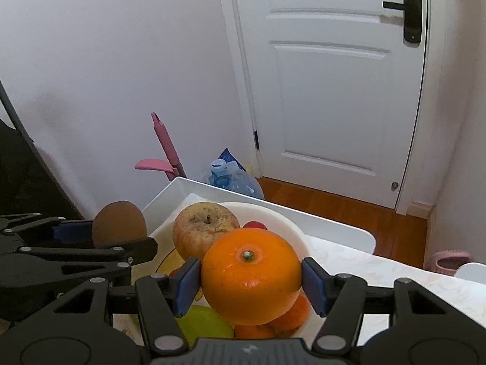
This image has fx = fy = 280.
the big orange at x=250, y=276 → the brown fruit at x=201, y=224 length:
15.7 cm
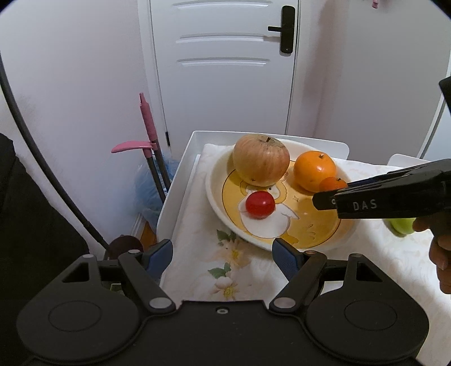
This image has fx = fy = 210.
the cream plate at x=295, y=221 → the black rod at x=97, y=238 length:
44.3 cm
